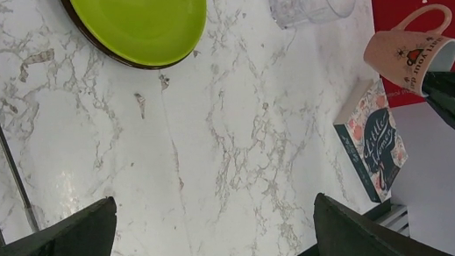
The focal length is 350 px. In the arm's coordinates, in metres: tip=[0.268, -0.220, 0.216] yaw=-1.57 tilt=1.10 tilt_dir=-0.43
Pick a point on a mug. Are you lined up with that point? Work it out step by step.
Mug: at (402, 55)
Where the gripper would land, going straight down: (69, 195)
Error right in the image ≈ 0.324 m
Error up in the image ≈ 0.160 m
Image right, in the arm's axes = (cos(yaw), sin(yaw)) = (cos(-1.57), sin(-1.57)) = (0.001, -1.000)
Image up, in the arm's axes = (-sin(yaw), cos(yaw)) = (1.000, 0.001)
Move = error right × image right + error up × image up = 0.324 × (0.001, -1.000) + 0.160 × (1.000, 0.001) = (0.160, -0.324) m
Target = tip + move = (0.268, -0.220) + (0.160, -0.324) = (0.428, -0.544) m
Length of the move = √(0.160² + (-0.324)²) = 0.361 m
Lined up (within 0.02 m)? 0.361 ≥ 0.02, so no
